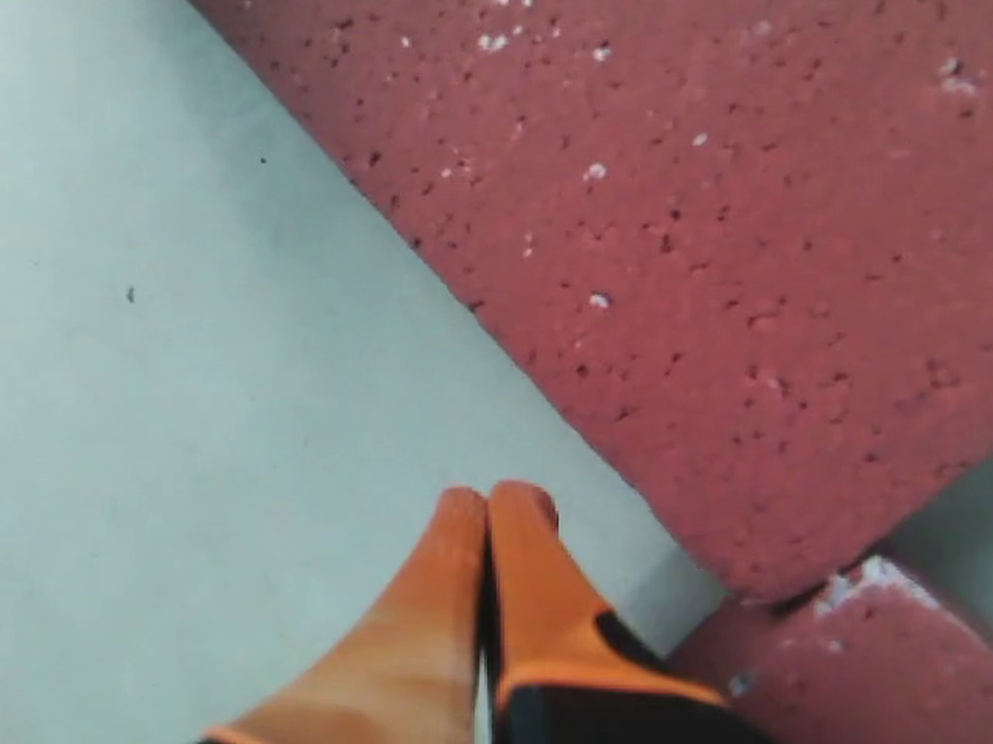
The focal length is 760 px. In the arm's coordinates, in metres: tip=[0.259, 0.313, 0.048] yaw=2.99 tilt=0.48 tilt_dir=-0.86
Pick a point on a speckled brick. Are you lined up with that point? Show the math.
Speckled brick: pixel (711, 213)
Spot straight below the gripper: (582, 468)
Offset right in the picture ≈ 0.032 m
Offset up in the picture ≈ 0.051 m
Picture right, in the arm's axes = (cos(yaw), sin(yaw)) = (cos(2.99), sin(2.99)) = (-0.989, 0.151)
Picture up, in the arm's axes = (-sin(yaw), cos(yaw)) = (-0.151, -0.989)
Move = offset right * picture right + offset up * picture up = 0.032 * (-0.989, 0.151) + 0.051 * (-0.151, -0.989) = (-0.039, -0.046) m
Goal = tip + move = (0.259, 0.313) + (-0.039, -0.046) = (0.220, 0.267) m
Distance to move = sqrt((-0.039)^2 + (-0.046)^2) = 0.060 m
Lined up (within 0.02 m)? 0.060 >= 0.02, so no
